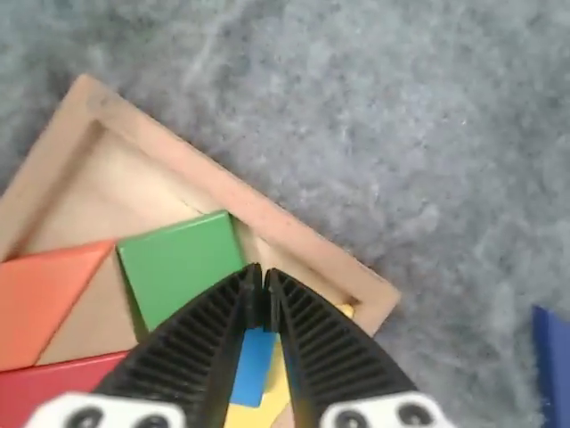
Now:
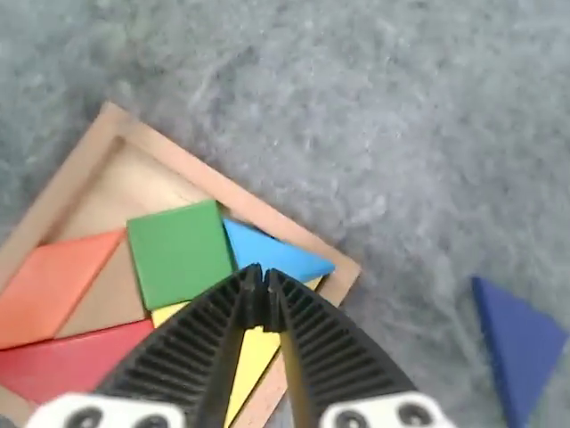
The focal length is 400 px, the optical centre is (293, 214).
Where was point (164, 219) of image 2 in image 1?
[157, 232]
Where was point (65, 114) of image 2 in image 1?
[26, 84]
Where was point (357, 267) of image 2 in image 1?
[396, 292]
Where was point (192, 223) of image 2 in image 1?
[193, 238]
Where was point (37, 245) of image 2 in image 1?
[6, 258]
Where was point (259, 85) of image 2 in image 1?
[283, 47]
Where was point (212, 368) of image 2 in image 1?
on the gripper
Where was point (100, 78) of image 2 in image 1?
[68, 34]
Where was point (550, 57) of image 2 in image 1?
out of view
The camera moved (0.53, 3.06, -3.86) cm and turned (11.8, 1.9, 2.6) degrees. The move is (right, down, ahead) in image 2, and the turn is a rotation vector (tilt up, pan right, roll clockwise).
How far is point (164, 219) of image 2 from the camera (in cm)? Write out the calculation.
In image 1: (157, 232)
Lens distortion: small
Corrected for the turn = (157, 232) rotated by (-11.8, -1.9, -2.6) degrees = (140, 324)
Parallax in y = 324 - 219 = 105 px
Pixels from centre = 324 - 214 = 110 px
Depth = (focal length × move down - pixels from centre × move ahead) / parallax = (400 × 3.06 - 110 × (-3.86)) / 105 = (1224 - (-424.6)) / 105 = 1648.6 / 105 = 15.7 cm
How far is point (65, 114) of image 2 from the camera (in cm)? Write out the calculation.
In image 1: (26, 84)
Lens distortion: small
Corrected for the turn = (26, 84) rotated by (-11.8, -1.9, -2.6) degrees = (14, 181)
Parallax in y = 181 - 114 = 67 px
Pixels from centre = 181 - 214 = -33 px
Depth = (focal length × move down - pixels from centre × move ahead) / parallax = (400 × 3.06 - (-33) × (-3.86)) / 67 = (1224 - 127.38) / 67 = 1096.62 / 67 = 16.4 cm
